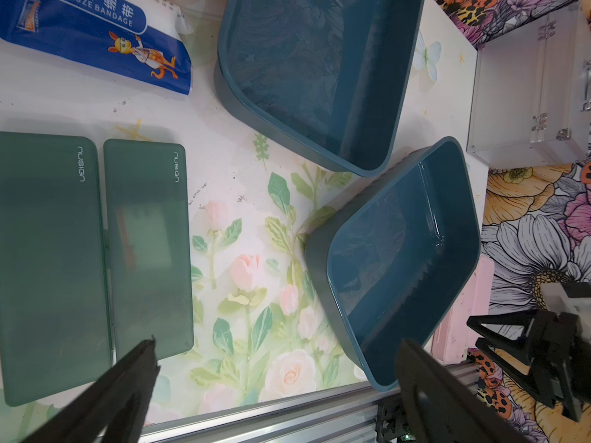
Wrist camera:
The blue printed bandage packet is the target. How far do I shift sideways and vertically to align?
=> 16.0 cm left, then 11.5 cm up.
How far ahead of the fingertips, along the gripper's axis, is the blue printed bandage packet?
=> 18.3 cm.
